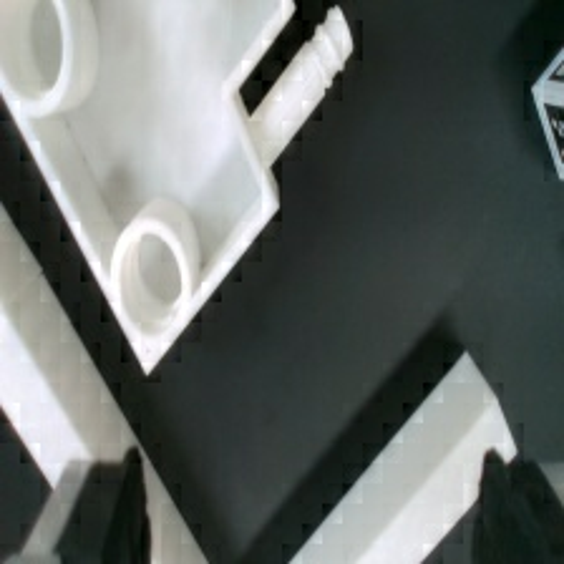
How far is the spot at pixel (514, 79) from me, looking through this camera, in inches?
7.3 inches
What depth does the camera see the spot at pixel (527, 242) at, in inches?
7.9 inches
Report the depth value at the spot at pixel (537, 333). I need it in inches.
8.2 inches
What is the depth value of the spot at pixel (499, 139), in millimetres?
191 millimetres
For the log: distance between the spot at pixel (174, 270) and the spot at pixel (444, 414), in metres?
0.138 metres
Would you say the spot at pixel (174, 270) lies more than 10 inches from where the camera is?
no
